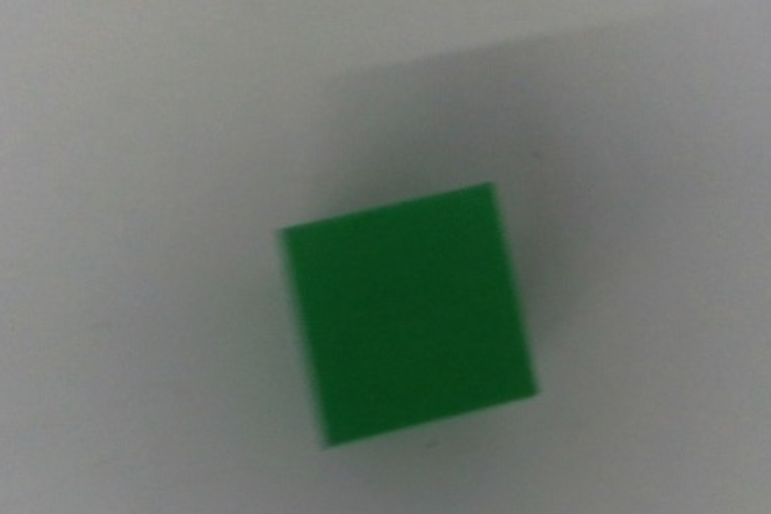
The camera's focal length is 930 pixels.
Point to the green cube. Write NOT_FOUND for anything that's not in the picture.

(410, 311)

